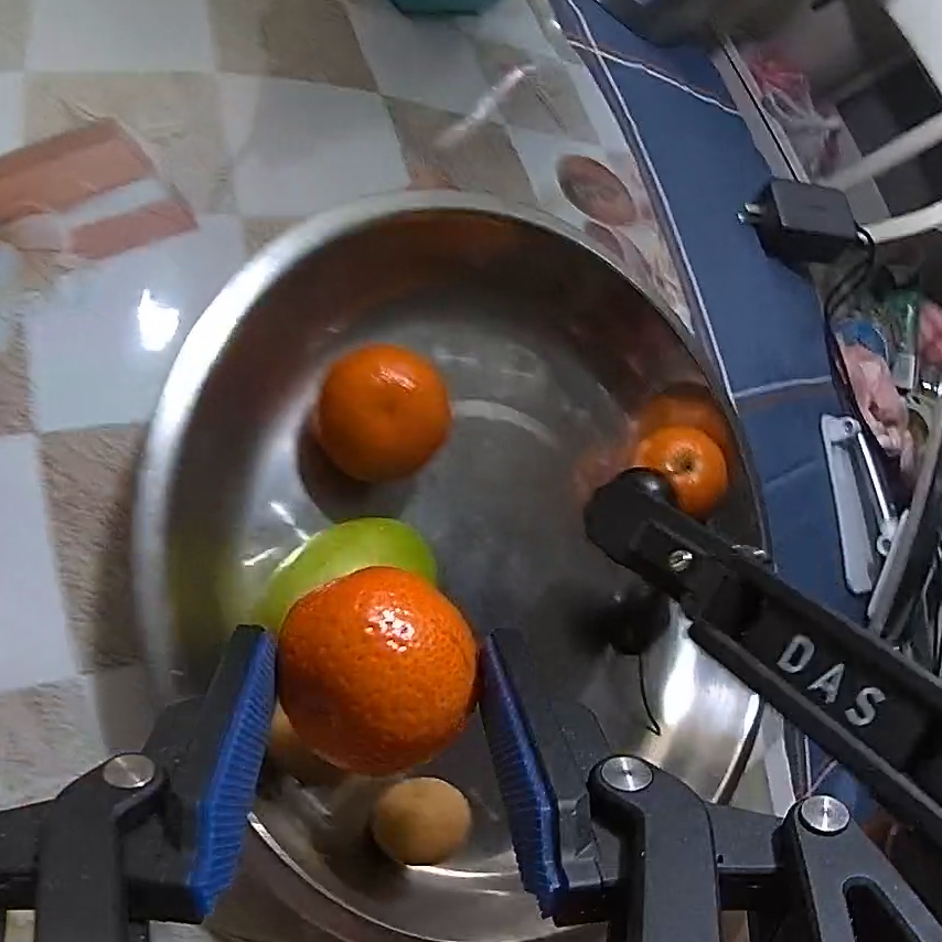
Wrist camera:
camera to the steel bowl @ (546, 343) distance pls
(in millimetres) ~239 mm
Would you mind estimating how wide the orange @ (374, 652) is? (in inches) ~1.4 in
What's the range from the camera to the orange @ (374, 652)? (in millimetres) ~106 mm
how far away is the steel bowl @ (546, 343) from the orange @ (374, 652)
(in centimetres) ~16.6 cm
